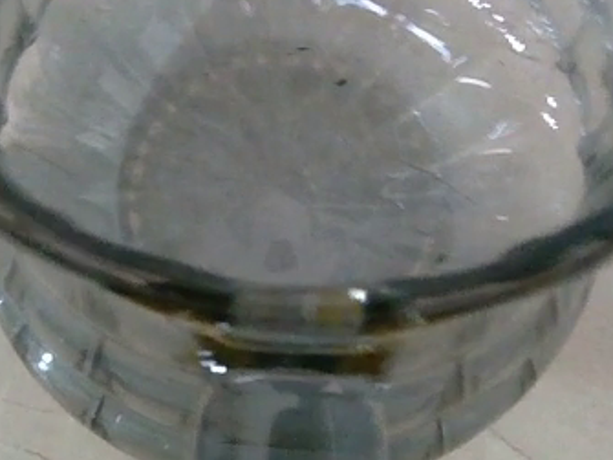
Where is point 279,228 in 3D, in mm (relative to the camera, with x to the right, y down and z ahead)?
(-6, 0, 144)

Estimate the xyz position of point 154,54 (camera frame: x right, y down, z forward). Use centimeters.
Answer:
(-3.3, -3.8, 15.3)

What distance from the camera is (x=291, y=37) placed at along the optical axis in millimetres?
155

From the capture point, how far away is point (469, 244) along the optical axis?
14.2cm

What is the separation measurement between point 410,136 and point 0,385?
0.309ft

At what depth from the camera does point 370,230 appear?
0.143m

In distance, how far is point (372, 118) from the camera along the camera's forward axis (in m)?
0.150

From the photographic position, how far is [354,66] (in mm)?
153

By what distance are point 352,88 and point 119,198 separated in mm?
53

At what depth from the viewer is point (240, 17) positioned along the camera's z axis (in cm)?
15.6

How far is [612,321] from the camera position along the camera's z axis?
142 mm

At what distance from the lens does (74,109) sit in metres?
0.150

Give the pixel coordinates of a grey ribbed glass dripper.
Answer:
(286, 116)

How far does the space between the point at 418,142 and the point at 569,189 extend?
31 millimetres

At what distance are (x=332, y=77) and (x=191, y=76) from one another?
0.098ft
